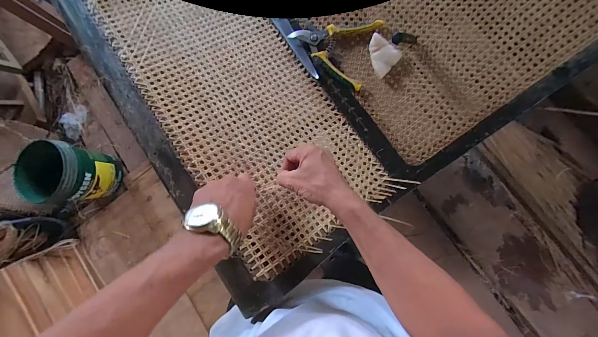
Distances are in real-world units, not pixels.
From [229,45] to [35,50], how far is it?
203.2 centimetres

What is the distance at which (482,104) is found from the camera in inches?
18.85

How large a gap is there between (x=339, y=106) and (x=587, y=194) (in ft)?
3.866

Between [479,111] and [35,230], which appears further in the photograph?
[35,230]

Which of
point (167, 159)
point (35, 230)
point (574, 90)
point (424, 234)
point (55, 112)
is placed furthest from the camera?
point (55, 112)

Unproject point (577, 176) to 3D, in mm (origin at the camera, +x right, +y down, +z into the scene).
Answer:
(1088, 32, 1018)

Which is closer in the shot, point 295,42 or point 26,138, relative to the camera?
point 295,42

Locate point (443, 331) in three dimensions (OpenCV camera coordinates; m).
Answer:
(0.153, 0.173, 0.276)

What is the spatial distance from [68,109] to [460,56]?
1.988 m

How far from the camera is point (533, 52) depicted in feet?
1.527

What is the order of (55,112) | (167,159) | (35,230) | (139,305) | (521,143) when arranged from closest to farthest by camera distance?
(139,305), (167,159), (521,143), (35,230), (55,112)

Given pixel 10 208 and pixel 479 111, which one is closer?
pixel 479 111

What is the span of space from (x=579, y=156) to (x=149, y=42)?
4.769 feet

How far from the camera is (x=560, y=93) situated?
0.549 m

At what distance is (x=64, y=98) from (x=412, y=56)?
1.946 m

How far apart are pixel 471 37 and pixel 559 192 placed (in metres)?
0.958

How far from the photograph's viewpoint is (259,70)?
0.528m

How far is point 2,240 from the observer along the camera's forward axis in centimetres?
119.7

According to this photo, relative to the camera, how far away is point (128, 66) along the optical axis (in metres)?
0.475

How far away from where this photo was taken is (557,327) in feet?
3.370

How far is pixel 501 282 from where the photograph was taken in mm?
1086

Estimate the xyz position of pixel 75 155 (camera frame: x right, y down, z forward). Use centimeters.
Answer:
(-102.2, -5.8, 118.9)

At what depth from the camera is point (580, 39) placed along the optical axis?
450mm
